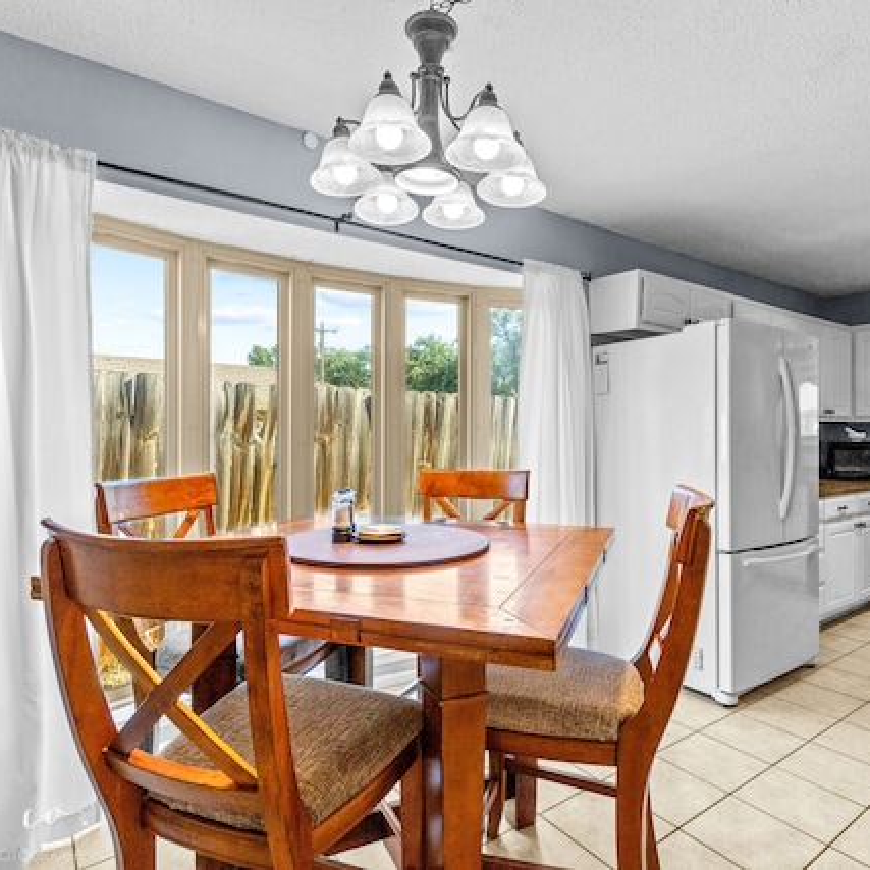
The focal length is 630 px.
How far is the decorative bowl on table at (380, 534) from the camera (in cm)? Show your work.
Opposite edges: (355, 534), (406, 534)
Real size ~ 13.9 cm
Size in pixels = 406 - 355 = 51 px
Distance from the camera = focal length * real size / size in pixels = 630 * 13.9 / 51 = 171.7 cm
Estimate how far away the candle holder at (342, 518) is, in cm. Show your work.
Opposite edges: (344, 487), (344, 542)
Real size ~ 15.3 cm
Size in pixels = 542 - 487 = 55 px
Distance from the camera = focal length * real size / size in pixels = 630 * 15.3 / 55 = 175.3 cm
